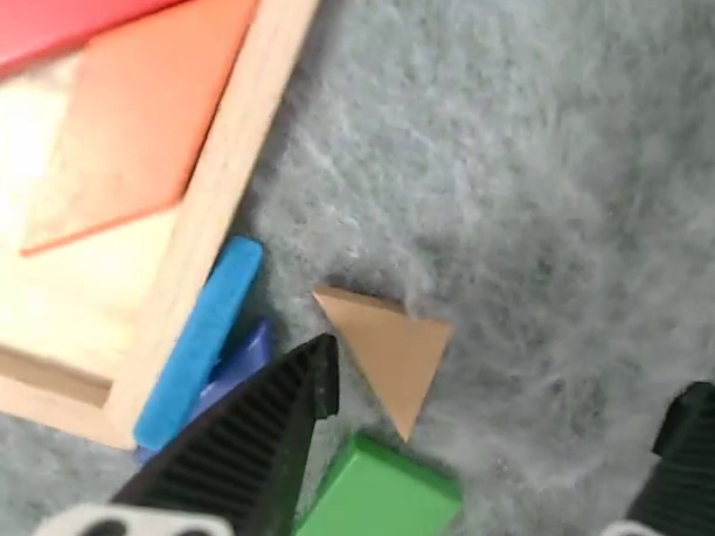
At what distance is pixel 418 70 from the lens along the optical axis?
0.389 ft

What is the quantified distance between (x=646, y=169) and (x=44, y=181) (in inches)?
5.45

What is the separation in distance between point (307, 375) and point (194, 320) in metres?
0.028

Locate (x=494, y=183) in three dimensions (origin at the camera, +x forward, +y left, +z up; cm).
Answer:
(12.7, -3.3, 2.0)

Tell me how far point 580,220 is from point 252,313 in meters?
0.085

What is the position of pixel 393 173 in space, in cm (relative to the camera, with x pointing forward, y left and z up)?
(12.5, -0.8, 2.3)

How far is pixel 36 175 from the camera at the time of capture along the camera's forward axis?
0.391ft

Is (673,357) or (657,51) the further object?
(673,357)

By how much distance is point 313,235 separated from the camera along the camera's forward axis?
12.8cm

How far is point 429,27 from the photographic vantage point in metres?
0.116

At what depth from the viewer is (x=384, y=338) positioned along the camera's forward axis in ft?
0.431

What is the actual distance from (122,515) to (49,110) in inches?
3.38

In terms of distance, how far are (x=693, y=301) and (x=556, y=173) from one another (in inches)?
2.10

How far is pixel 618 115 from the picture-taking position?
123 millimetres

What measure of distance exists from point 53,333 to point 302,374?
0.208 feet

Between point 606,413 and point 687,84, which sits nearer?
point 687,84

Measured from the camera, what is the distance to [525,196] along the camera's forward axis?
12.8 centimetres

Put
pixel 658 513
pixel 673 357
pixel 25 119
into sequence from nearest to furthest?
pixel 658 513, pixel 25 119, pixel 673 357

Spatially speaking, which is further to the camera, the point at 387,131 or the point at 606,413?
the point at 606,413

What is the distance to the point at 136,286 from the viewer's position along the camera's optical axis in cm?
12.6

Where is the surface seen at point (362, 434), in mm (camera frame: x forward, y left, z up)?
(144, -1, -46)

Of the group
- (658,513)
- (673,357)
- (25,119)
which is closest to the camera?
(658,513)

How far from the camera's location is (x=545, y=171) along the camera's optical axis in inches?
4.97
